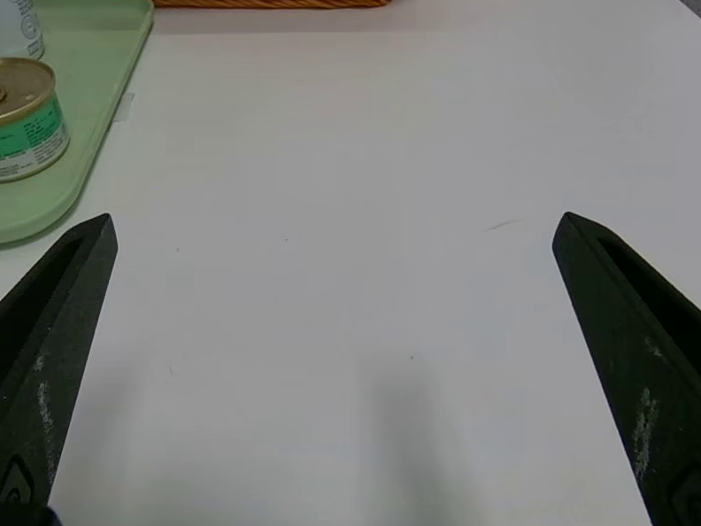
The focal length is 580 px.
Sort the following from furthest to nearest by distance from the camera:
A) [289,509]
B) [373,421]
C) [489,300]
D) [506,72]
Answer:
[506,72] > [489,300] > [373,421] > [289,509]

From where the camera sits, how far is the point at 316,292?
233mm

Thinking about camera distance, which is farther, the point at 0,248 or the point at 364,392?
the point at 0,248

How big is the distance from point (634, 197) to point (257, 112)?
20.0 cm

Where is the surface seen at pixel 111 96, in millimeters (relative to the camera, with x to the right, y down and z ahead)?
(-138, -96, 318)

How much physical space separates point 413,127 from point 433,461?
0.196m

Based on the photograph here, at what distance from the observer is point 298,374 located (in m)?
0.204

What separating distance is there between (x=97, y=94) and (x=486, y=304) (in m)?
0.253

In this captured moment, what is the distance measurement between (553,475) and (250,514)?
9.4cm

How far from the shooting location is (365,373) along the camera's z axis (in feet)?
0.680

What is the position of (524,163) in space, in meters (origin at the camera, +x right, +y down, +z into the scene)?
(0.088, -0.051, 0.307)

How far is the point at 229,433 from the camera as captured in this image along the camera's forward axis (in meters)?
0.186

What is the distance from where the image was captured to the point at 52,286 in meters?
0.097

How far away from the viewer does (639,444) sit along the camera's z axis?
0.322ft

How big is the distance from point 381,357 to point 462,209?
0.319 feet

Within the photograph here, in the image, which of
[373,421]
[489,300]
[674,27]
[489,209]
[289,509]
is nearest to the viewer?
[289,509]

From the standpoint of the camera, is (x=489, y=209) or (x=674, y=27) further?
(x=674, y=27)

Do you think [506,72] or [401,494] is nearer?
[401,494]

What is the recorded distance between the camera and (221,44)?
391 millimetres

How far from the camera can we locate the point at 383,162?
0.300 metres

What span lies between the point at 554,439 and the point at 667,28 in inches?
14.53

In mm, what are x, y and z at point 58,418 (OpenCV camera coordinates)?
(-48, 25, 89)

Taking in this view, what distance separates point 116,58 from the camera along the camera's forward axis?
1.198 feet
